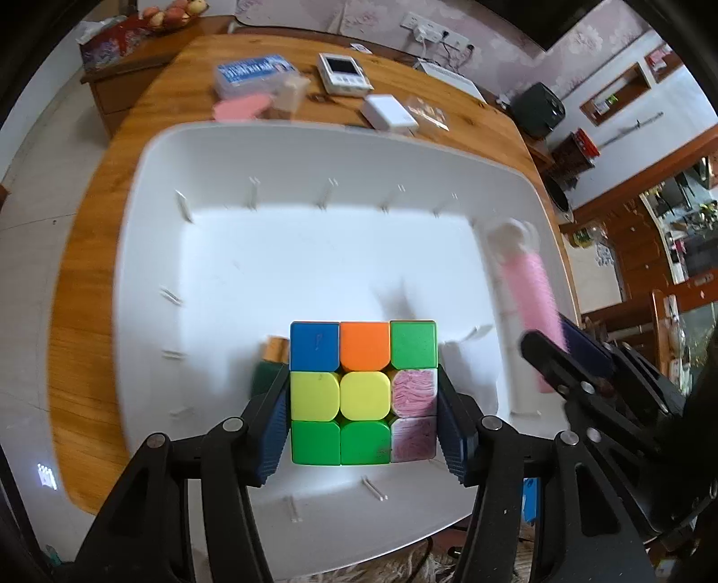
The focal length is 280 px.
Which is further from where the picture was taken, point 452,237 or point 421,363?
point 452,237

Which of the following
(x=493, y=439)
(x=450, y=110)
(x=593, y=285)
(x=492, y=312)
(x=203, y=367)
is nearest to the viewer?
(x=493, y=439)

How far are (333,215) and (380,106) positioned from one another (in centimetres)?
15.7

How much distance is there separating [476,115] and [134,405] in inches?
22.92

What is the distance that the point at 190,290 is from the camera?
0.558ft

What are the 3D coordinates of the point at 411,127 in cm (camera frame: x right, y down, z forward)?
(5.7, -19.7, 26.3)

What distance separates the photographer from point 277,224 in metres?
0.205

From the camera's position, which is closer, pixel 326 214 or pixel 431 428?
pixel 431 428

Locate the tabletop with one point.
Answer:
(81, 314)

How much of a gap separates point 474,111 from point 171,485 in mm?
582

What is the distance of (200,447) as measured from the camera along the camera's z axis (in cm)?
6.4

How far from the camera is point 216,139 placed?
4.93 inches

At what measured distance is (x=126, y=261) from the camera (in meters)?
0.088

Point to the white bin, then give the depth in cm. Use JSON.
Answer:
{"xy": [148, 189], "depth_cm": 10.1}

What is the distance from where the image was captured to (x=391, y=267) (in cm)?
23.1

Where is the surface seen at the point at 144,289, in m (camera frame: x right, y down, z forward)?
(-0.109, -0.006, 0.107)

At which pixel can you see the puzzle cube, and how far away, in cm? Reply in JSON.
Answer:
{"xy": [364, 393], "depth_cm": 9.2}

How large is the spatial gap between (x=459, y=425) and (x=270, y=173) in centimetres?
18.1

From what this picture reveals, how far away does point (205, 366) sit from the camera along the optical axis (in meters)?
0.163

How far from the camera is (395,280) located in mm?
230
